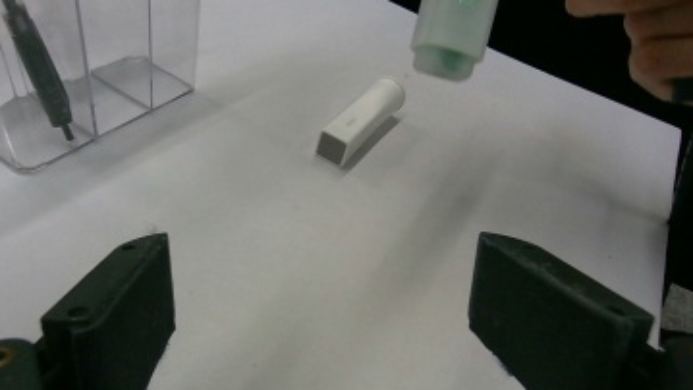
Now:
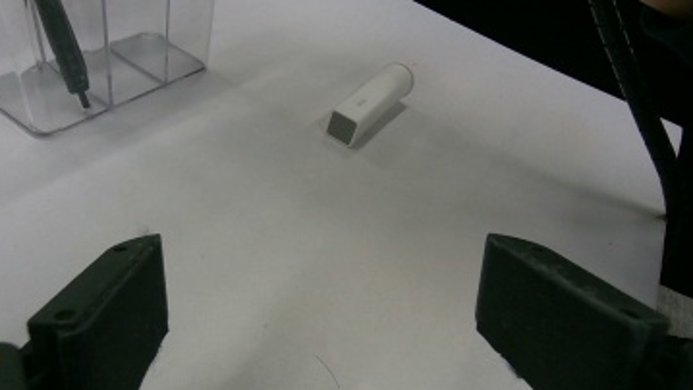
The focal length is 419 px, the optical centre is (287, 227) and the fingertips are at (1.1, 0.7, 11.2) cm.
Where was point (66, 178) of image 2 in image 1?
[50, 215]
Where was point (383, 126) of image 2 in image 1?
[374, 143]
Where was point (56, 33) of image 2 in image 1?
[34, 64]
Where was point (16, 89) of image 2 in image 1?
out of view
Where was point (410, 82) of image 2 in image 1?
[401, 96]
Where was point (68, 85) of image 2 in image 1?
[50, 118]
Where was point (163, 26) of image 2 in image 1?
[146, 48]
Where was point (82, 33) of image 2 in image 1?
[61, 63]
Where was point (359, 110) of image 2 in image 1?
[348, 130]
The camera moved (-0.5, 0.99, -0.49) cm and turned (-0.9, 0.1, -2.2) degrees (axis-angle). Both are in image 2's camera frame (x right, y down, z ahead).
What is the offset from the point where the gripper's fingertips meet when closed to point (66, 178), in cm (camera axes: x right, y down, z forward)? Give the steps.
In image 1: (50, 215)
Lens distortion: small
With the camera's turn undone = (50, 215) rotated by (0.9, -0.1, 2.2) degrees = (50, 199)
Parallax in y = 199 - 178 = 21 px
Pixels from centre = 199 - 227 = -28 px
Depth = (focal length * move down - pixels from centre * move ahead) / parallax = (419 * 0.99 - (-28) * (-0.49)) / 21 = (414.81 - 13.72) / 21 = 401.09 / 21 = 19.1 cm
Right of the camera = (x - centre x) * depth / focal length = (66 - 287) * 19.1 / 419 = -10.1 cm
Down from the camera = (y - centre y) * depth / focal length = (178 - 227) * 19.1 / 419 = -2.2 cm
Offset = (right, down, depth) - fingertips = (-10.1, -2.2, 19.1) - (1.1, 0.7, 11.2) = (-11.2, -2.9, 7.9) cm
Between the fingers? no
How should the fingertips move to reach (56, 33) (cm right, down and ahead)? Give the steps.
In image 1: (34, 64)
Lens distortion: small
With the camera's turn undone = (34, 64) rotated by (0.9, -0.1, 2.2) degrees = (38, 46)
Parallax in x = 38 - 56 = -18 px
Pixels from centre = 38 - 287 = -249 px
Depth = (focal length * move right - pixels from centre * move ahead) / parallax = (419 * (-0.5) - (-249) * (-0.49)) / (-18) = (-209.5 - 122.01) / (-18) = -331.51 / (-18) = 18.4 cm
Right of the camera = (x - centre x) * depth / focal length = (56 - 287) * 18.4 / 419 = -10.1 cm
Down from the camera = (y - centre y) * depth / focal length = (33 - 227) * 18.4 / 419 = -8.5 cm
Offset = (right, down, depth) - fingertips = (-10.1, -8.5, 18.4) - (1.1, 0.7, 11.2) = (-11.2, -9.2, 7.2) cm
Between the fingers? no
